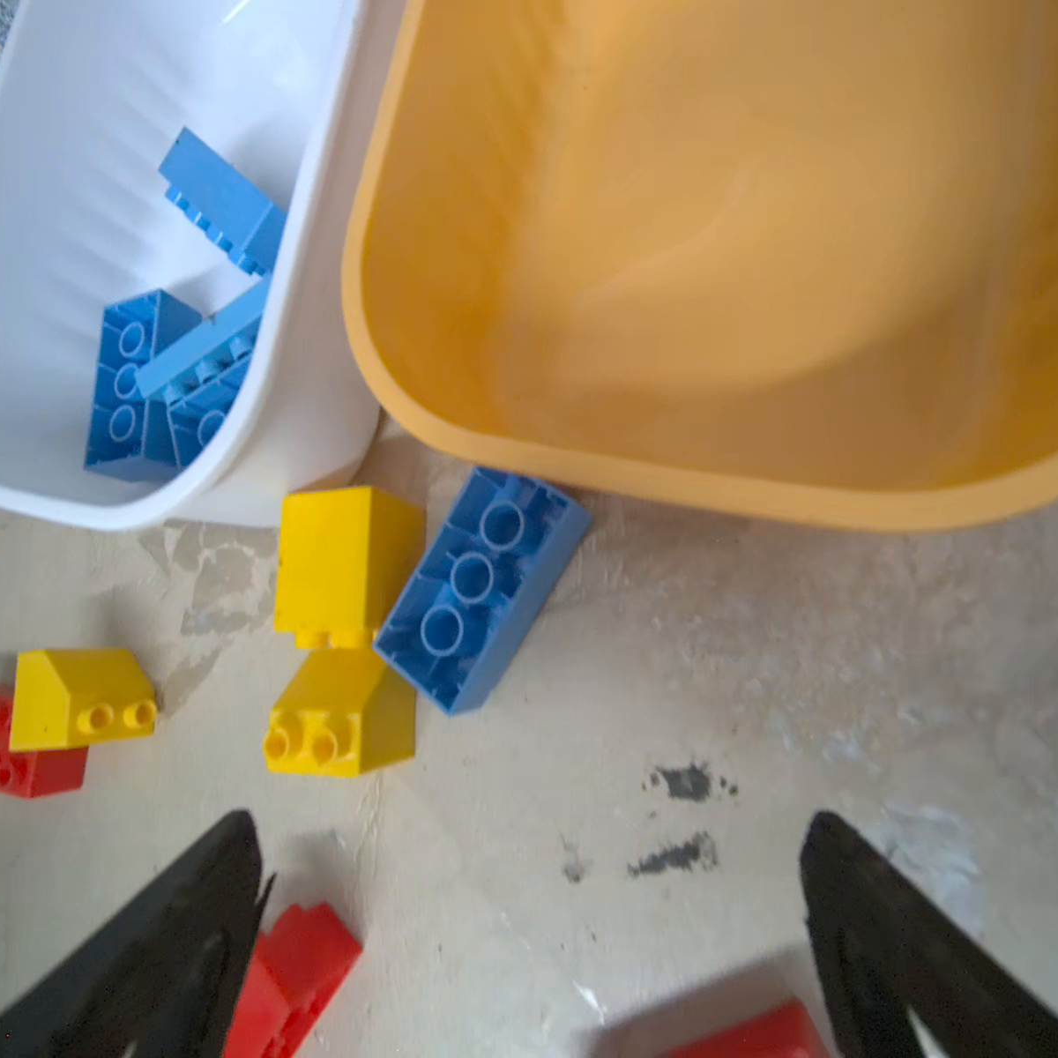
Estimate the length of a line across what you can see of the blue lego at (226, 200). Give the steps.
True size ≈ 2.3 cm
Edges: (201, 229), (246, 179)
Size in the image = √((246 − 201)² + (229 − 179)²) = 67 px
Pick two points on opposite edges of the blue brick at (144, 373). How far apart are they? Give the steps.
True size ≈ 6.9 cm
Edges: (130, 479), (156, 291)
Size in the image = √((156 − 130)² + (479 − 291)²) = 190 px
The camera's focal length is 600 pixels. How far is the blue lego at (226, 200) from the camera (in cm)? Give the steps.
Depth = focal length × true size ÷ size in the image = 600 × 2.3 ÷ 67 = 20.6 cm
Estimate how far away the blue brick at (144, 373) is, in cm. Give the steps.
Depth = focal length × true size ÷ size in the image = 600 × 6.9 ÷ 190 = 21.8 cm
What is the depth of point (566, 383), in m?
0.19
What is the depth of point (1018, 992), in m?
0.06
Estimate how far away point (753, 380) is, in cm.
16.6
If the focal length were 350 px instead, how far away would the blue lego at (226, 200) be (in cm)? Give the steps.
Depth = focal length × true size ÷ size in the image = 350 × 2.3 ÷ 67 = 12.0 cm
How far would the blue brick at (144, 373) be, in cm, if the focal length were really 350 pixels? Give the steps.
Depth = focal length × true size ÷ size in the image = 350 × 6.9 ÷ 190 = 12.7 cm
